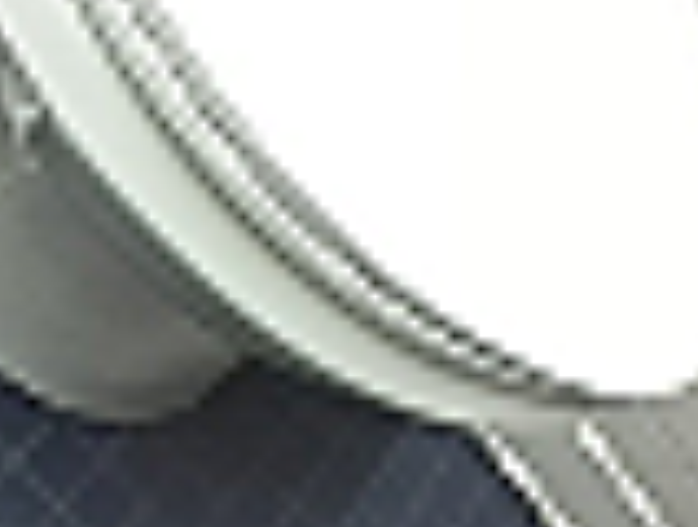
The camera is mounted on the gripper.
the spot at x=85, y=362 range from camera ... 852 millimeters
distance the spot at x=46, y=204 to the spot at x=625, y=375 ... 383 millimeters
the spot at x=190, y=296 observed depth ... 565 millimeters
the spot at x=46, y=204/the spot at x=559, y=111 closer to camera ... The spot at x=559, y=111
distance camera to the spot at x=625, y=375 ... 593 millimeters
